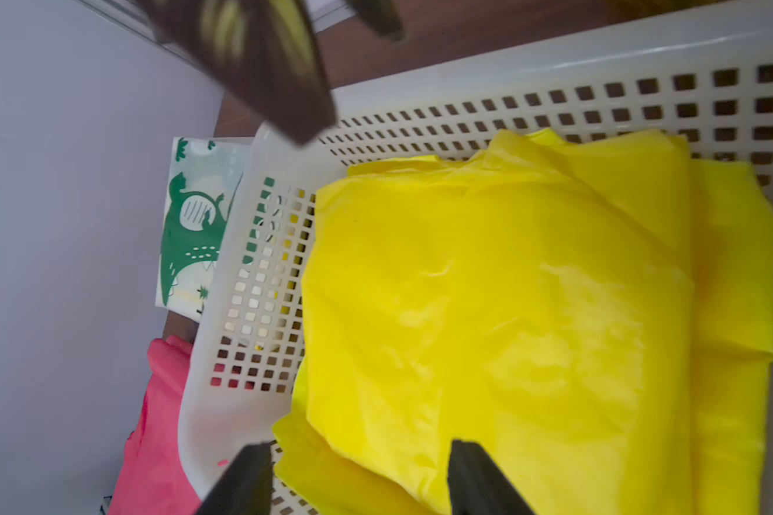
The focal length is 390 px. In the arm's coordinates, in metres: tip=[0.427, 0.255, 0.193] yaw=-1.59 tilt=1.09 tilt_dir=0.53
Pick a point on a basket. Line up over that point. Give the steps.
Basket: pixel (759, 76)
Where the gripper would land: (546, 449)
Error right in the image ≈ 0.099 m
Error up in the image ≈ 0.107 m
Image right, in the arm's axes = (cos(yaw), sin(yaw)) = (cos(-1.59), sin(-1.59)) = (-0.019, -1.000)
Image up, in the arm's axes = (-sin(yaw), cos(yaw)) = (1.000, -0.019)
Move = error right × image right + error up × image up = 0.099 × (-0.019, -1.000) + 0.107 × (1.000, -0.019) = (0.105, -0.101) m
Goal = tip + move = (0.427, 0.255) + (0.105, -0.101) = (0.532, 0.154) m
Length of the move = √(0.105² + (-0.101)²) = 0.146 m
Lined up before moving (within 0.02 m)? 0.146 ≥ 0.02, so no
